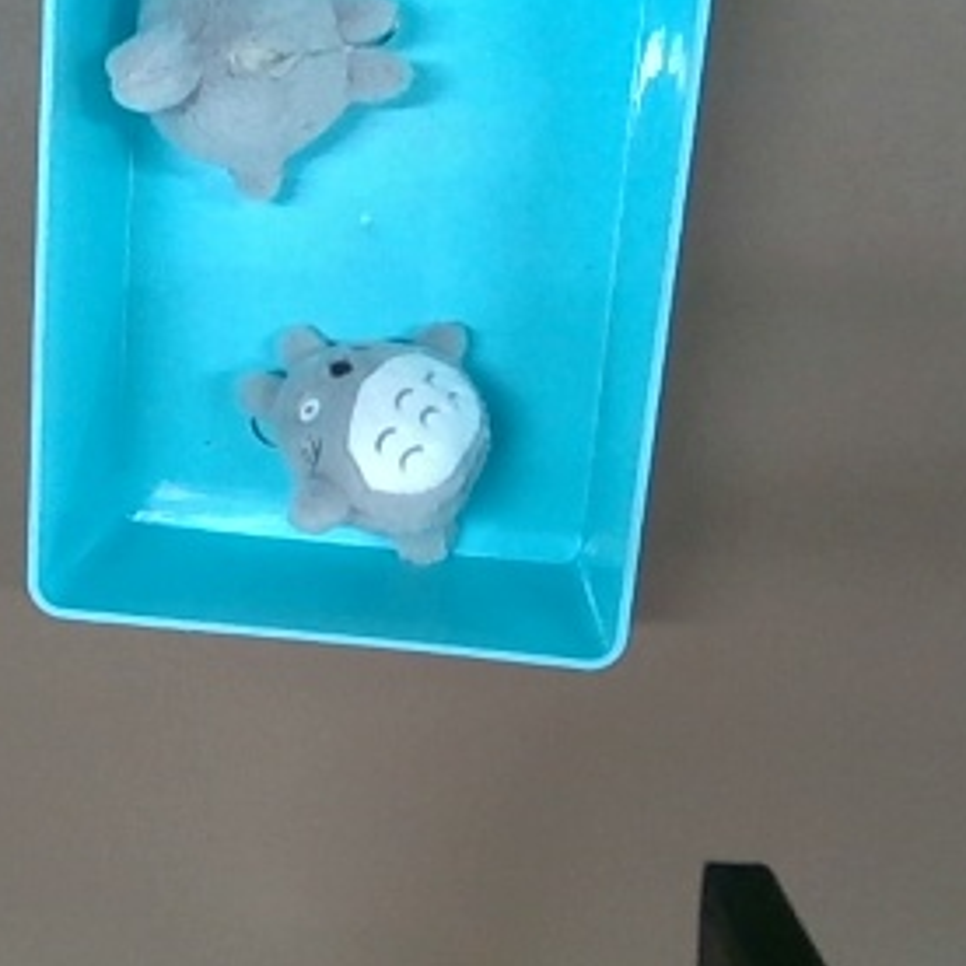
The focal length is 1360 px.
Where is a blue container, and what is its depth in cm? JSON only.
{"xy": [502, 201], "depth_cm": 60.5}
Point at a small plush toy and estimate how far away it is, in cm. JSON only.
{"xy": [246, 61], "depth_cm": 54.7}
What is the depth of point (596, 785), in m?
0.662
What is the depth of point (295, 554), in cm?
62.6
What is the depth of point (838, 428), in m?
0.618
